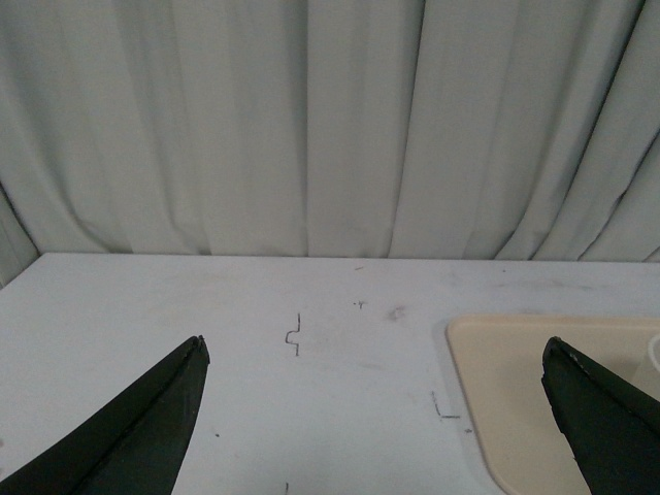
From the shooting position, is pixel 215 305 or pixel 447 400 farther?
pixel 215 305

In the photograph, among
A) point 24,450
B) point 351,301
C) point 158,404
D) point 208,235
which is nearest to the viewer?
point 158,404

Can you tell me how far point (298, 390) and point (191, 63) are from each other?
360mm

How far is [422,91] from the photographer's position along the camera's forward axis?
1.470 feet

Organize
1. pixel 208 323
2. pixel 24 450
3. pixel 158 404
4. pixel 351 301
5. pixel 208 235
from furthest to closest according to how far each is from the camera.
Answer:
pixel 208 235 → pixel 351 301 → pixel 208 323 → pixel 24 450 → pixel 158 404

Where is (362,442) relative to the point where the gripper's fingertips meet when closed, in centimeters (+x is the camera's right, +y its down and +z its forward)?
(2.0, 14.5, 25.7)

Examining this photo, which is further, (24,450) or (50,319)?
(50,319)

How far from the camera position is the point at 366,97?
0.456 meters

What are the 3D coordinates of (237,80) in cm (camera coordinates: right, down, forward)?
(-10.1, -18.9, 44.8)

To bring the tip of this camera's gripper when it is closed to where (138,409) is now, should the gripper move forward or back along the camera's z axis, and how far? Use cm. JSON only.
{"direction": "back", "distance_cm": 2.9}

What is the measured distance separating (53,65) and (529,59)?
20.53 inches

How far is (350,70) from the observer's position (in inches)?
17.25

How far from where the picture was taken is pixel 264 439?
1.179 feet

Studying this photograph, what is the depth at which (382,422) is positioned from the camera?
0.377 meters

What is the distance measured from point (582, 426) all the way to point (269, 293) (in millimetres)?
474

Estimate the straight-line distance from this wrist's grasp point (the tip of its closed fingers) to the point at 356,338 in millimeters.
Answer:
377

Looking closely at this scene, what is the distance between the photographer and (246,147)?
1.624 feet

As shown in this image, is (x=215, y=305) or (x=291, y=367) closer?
(x=291, y=367)

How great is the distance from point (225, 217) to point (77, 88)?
0.726 ft

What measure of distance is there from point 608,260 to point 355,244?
385 millimetres

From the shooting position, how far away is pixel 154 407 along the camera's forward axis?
0.075 meters

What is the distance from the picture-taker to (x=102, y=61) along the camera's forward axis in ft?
1.430

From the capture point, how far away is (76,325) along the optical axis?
1.591 ft

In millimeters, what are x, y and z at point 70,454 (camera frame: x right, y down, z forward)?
(-40, 31, 63)

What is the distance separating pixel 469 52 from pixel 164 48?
32.6 cm

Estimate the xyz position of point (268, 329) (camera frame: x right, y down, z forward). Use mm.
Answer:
(-71, 89, 482)

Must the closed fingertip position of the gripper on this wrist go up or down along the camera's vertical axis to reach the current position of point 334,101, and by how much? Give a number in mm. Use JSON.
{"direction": "up", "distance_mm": 191}
